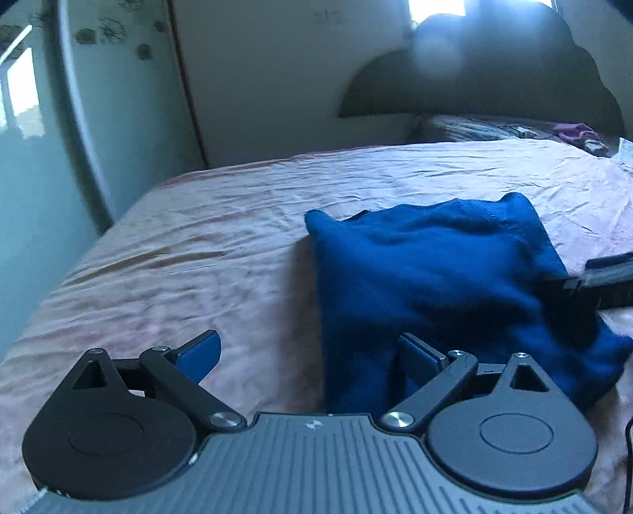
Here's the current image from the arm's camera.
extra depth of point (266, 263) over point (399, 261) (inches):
4.0
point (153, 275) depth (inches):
12.3
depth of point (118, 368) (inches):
3.2
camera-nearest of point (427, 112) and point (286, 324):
point (286, 324)
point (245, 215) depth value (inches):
16.2
